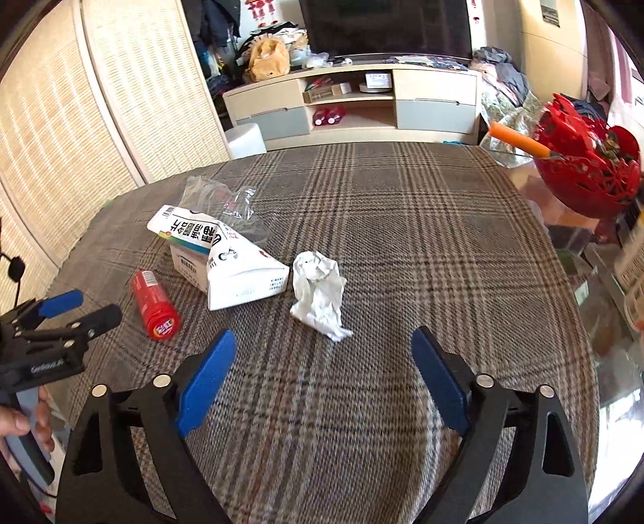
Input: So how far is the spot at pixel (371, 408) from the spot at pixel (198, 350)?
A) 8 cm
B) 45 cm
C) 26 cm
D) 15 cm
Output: D
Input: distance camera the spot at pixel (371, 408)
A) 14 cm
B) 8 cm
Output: A
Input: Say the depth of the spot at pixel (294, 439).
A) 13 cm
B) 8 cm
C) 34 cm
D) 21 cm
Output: A
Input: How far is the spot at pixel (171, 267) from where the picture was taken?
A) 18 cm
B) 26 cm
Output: B
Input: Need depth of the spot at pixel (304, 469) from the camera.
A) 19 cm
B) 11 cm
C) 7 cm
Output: B
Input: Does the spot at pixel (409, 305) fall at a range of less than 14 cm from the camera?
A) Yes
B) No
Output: B
